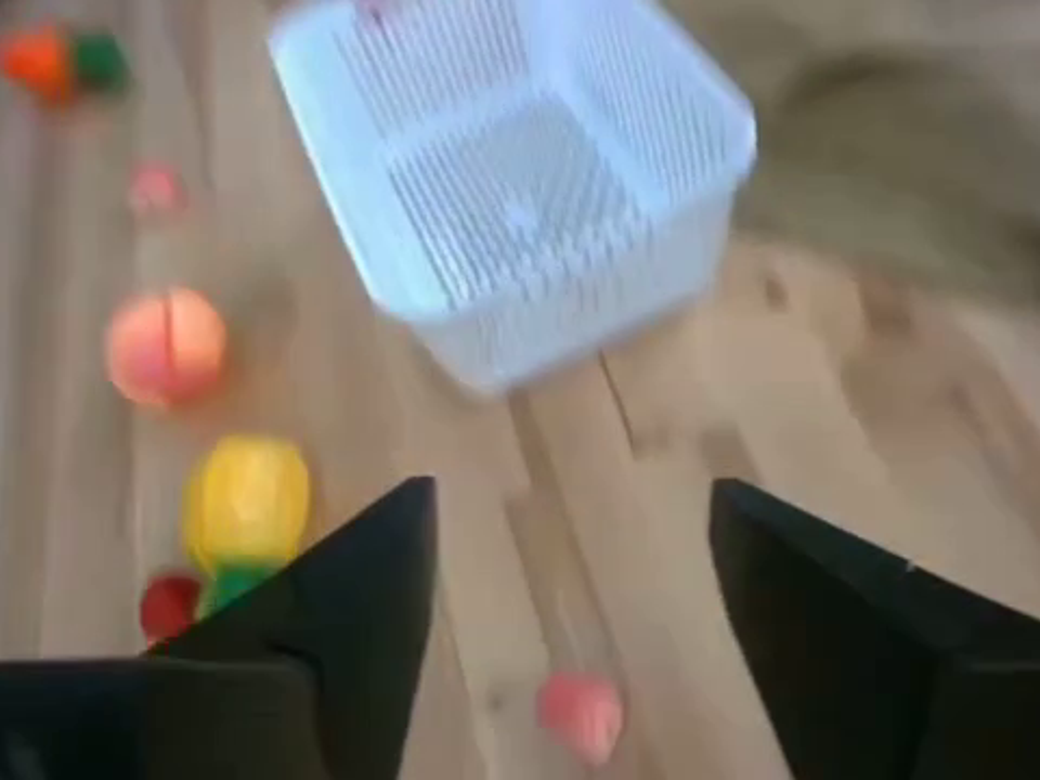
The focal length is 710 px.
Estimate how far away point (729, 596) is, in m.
0.100
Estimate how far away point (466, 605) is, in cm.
27.4
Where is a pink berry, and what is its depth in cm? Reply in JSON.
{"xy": [579, 709], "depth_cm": 24.5}
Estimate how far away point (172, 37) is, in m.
0.483
